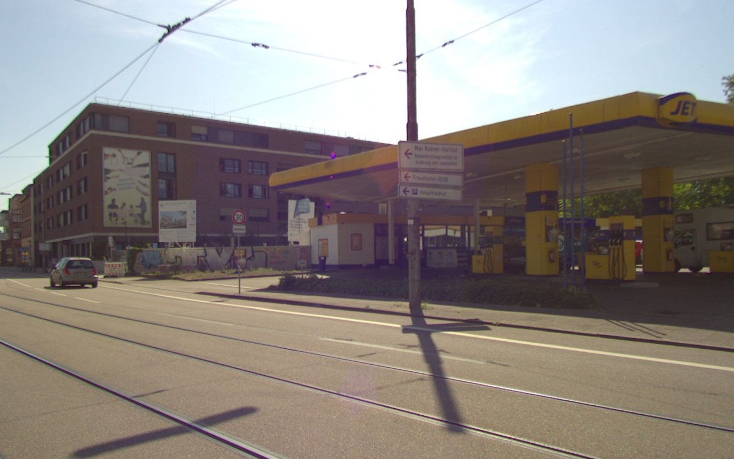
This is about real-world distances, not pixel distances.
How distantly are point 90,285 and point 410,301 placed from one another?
58.4 ft

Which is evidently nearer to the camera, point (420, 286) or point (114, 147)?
point (420, 286)

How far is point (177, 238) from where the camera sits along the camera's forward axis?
118 feet

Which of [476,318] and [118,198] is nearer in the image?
[476,318]

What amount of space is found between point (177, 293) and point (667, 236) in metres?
22.3

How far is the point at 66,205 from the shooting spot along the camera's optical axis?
59892mm

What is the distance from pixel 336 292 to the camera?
19.0 m

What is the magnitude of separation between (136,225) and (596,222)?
44.8 meters

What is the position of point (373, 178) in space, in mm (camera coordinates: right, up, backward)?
(258, 2323, -23959)

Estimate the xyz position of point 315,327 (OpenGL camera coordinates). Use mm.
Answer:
(-1100, -1998, -10426)

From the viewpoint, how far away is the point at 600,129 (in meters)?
15.1

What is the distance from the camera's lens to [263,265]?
35996mm

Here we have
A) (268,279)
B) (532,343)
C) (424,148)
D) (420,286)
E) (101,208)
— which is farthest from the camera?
(101,208)

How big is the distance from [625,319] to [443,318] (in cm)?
379

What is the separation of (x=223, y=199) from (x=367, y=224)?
3205cm

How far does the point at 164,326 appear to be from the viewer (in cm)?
1046

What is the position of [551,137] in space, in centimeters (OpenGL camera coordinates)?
(555, 270, -1607)

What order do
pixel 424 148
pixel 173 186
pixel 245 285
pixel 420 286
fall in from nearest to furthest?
pixel 424 148 → pixel 420 286 → pixel 245 285 → pixel 173 186

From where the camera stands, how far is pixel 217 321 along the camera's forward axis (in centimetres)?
1121

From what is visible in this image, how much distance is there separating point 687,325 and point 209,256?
105 ft

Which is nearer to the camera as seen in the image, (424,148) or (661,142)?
(424,148)

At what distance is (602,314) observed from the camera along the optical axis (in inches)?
467

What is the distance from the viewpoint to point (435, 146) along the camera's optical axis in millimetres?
14170
